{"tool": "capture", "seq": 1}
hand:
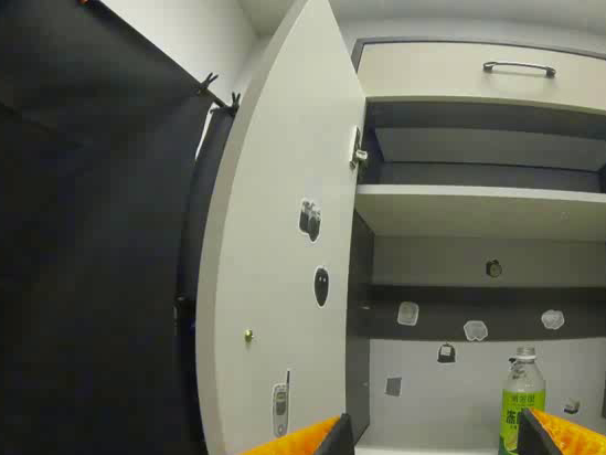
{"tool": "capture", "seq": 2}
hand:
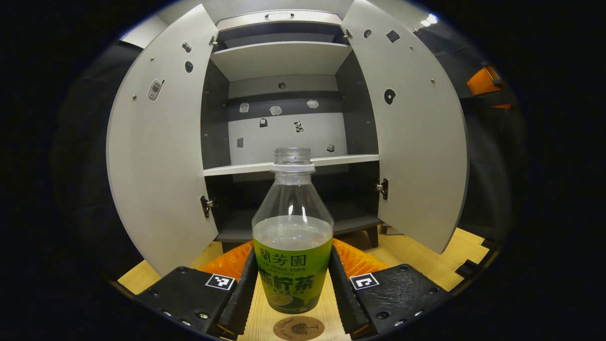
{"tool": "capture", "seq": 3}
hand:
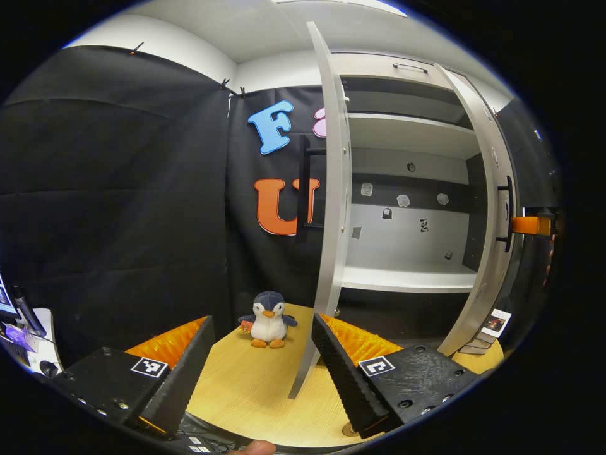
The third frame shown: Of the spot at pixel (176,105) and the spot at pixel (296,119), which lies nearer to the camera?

The spot at pixel (176,105)

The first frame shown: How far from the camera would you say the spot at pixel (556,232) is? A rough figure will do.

Approximately 518 mm

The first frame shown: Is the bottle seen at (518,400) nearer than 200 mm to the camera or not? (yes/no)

No

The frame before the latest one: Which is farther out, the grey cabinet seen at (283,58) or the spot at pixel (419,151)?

The grey cabinet seen at (283,58)

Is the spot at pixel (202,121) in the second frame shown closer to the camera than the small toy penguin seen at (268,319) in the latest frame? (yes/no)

Yes

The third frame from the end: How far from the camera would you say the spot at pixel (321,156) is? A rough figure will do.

Approximately 336 mm

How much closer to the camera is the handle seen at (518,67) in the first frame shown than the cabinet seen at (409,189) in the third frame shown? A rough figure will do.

200 mm

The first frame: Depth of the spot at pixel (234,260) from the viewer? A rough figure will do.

Approximately 199 mm

